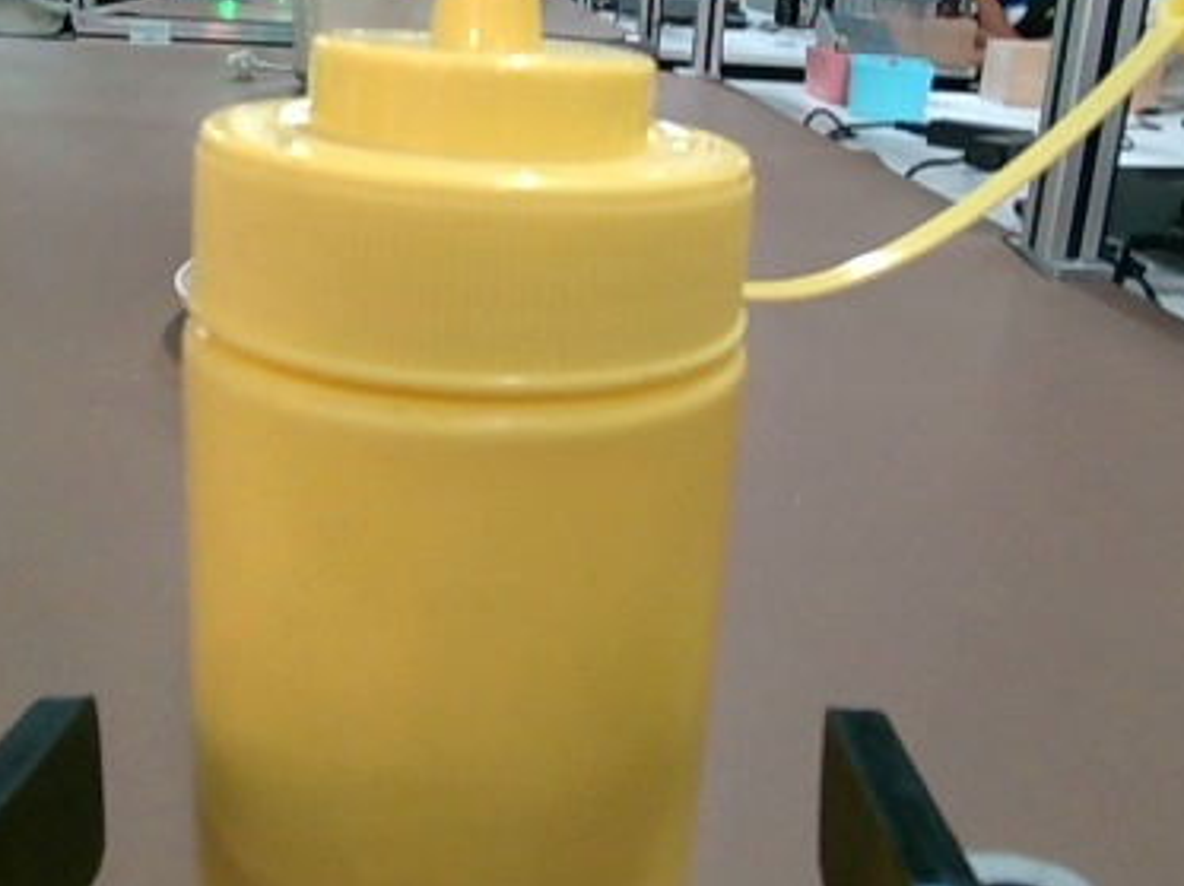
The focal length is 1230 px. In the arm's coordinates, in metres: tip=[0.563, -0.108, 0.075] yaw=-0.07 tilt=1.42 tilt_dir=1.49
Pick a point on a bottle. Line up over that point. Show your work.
Bottle: at (465, 315)
Spot straight below the gripper: (472, 735)
Gap right in the picture ≈ -0.001 m
Gap up in the picture ≈ -0.030 m, ignoring height (the point only appears above the landing spot because of the viewpoint)
Picture right, in the arm's axes = (cos(yaw), sin(yaw)) = (cos(-0.07), sin(-0.07)) = (0.998, -0.070)
Picture up, in the arm's axes = (-sin(yaw), cos(yaw)) = (0.070, 0.998)
Move = gap right × picture right + gap up × picture up = -0.001 × (0.998, -0.070) + (-0.030) × (0.070, 0.998) = (-0.003, -0.030) m
New position = tip + move = (0.563, -0.108) + (-0.003, -0.030) = (0.560, -0.138) m
Length of the move = √((-0.003)² + (-0.030)²) = 0.030 m
Lined up to begin with (within 0.02 m)? 0.030 ≥ 0.02, so no
